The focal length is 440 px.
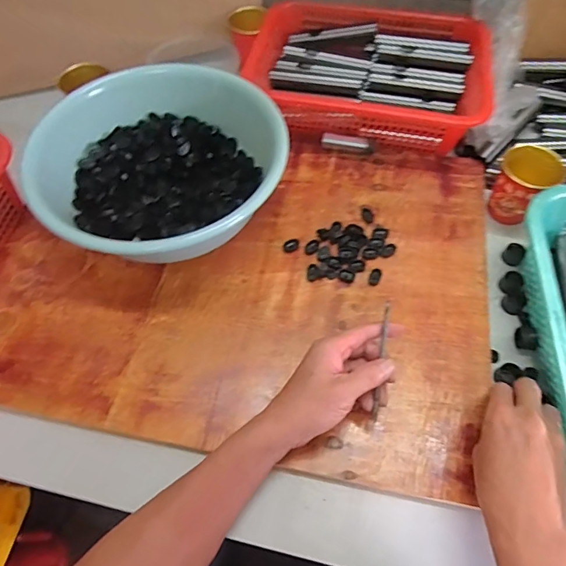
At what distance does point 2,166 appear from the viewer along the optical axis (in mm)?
517

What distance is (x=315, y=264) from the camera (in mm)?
543

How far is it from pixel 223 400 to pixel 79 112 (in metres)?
0.40

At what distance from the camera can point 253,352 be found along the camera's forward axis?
1.615ft

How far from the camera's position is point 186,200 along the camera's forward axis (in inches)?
23.05

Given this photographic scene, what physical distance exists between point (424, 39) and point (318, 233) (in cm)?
37.3

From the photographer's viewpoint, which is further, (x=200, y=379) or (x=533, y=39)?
(x=533, y=39)

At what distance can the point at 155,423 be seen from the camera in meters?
0.45

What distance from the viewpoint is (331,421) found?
1.311 feet

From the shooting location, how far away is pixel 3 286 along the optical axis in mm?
533

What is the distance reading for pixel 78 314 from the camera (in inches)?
20.44

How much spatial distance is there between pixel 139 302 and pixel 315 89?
423mm

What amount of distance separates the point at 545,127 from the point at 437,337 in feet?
1.30

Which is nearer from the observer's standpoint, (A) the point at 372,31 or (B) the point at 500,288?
(B) the point at 500,288

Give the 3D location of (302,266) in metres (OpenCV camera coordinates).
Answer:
(0.024, -0.020, 0.547)

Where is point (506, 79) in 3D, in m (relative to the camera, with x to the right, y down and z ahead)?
(0.316, -0.287, 0.626)

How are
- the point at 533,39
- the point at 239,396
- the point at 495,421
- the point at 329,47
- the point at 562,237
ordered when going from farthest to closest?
the point at 329,47 → the point at 533,39 → the point at 562,237 → the point at 239,396 → the point at 495,421

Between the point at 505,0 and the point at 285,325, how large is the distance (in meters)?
0.56

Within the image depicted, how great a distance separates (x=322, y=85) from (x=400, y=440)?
522 millimetres

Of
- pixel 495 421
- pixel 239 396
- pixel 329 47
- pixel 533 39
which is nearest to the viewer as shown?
pixel 495 421

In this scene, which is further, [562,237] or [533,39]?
[533,39]

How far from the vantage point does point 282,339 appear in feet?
1.64

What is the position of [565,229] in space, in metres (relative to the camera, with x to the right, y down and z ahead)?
(0.333, -0.063, 0.523)
